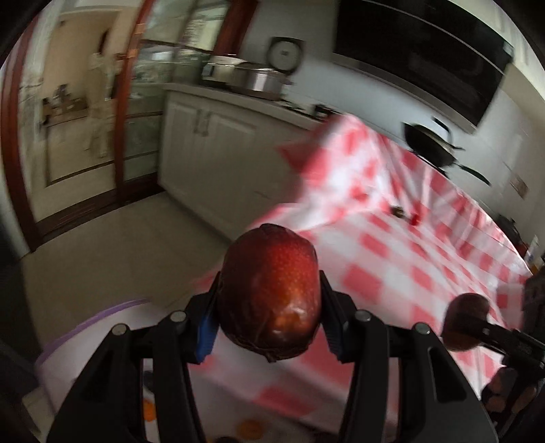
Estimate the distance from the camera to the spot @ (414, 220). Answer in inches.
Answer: The camera sees the spot @ (414, 220) at a depth of 20 inches.
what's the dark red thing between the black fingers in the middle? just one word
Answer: apple
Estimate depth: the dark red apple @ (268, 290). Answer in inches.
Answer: The image puts the dark red apple @ (268, 290) at a depth of 3 inches.
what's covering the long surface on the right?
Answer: it's covered with a red and white checked tablecloth.
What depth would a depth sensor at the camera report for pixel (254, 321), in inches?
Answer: Pixel (254, 321) has a depth from the camera of 3 inches.
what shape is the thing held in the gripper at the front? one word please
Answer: round
